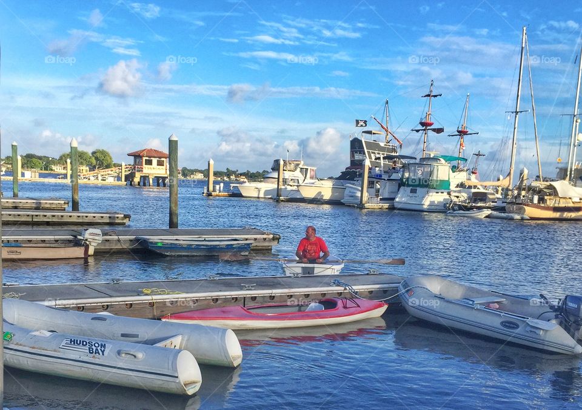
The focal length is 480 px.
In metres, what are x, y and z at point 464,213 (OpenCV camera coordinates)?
(20.27, 1.03, 56.47)

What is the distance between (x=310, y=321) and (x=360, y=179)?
6564 cm

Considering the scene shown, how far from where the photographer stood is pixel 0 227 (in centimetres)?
407

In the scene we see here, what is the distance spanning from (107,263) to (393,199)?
170 feet

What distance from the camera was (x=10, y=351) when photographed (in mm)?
8305

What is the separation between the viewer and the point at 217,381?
8625mm

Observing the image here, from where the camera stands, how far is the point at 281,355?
1012cm

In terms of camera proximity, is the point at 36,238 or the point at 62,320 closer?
the point at 62,320

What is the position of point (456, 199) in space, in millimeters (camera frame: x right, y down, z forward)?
(20588, -715, 60094)

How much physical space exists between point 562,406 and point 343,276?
7199 mm

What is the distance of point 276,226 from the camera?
37.0m

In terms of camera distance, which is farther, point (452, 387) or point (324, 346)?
point (324, 346)

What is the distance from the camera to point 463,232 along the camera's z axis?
39.5 metres

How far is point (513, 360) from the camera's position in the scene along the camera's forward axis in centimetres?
1054

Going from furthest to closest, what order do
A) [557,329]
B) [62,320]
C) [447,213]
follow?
1. [447,213]
2. [557,329]
3. [62,320]

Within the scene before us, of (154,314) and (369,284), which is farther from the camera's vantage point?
(369,284)

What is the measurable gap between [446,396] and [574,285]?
1376 cm

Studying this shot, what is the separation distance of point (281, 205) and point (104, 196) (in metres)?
23.7

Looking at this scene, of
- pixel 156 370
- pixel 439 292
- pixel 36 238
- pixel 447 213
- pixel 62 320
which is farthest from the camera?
pixel 447 213

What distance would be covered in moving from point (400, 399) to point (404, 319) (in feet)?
16.0

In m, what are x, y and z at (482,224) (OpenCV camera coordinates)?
(19.08, 1.90, 48.12)

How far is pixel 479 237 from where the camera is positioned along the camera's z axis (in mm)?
36281

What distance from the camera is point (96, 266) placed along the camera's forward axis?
18703 millimetres
